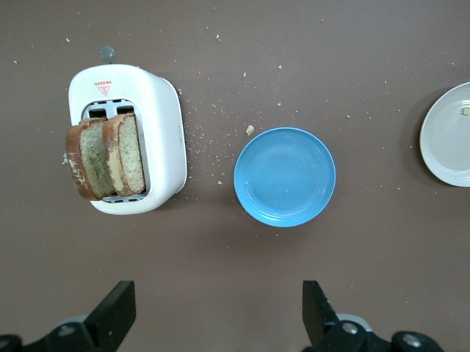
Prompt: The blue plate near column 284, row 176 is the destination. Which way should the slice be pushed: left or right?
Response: right

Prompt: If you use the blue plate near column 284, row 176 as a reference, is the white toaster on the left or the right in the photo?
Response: left

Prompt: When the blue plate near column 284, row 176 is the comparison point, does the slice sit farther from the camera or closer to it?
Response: closer

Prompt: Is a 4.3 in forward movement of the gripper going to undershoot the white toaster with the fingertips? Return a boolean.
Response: True

